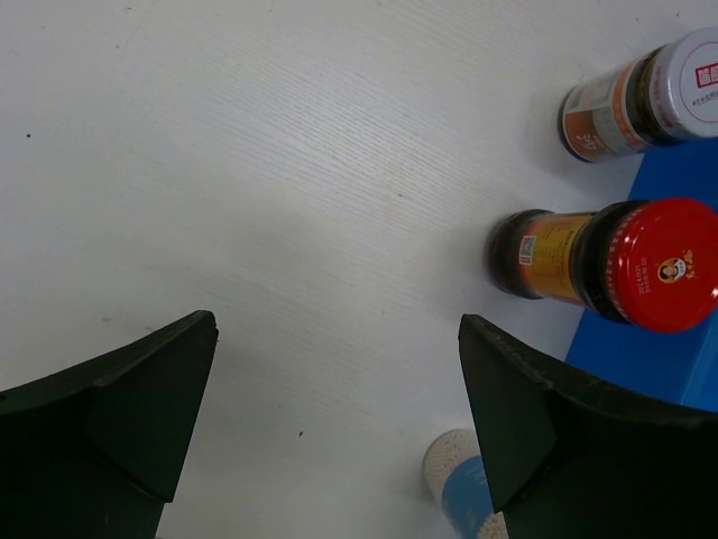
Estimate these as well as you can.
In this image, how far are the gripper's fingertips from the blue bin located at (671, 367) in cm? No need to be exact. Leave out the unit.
23
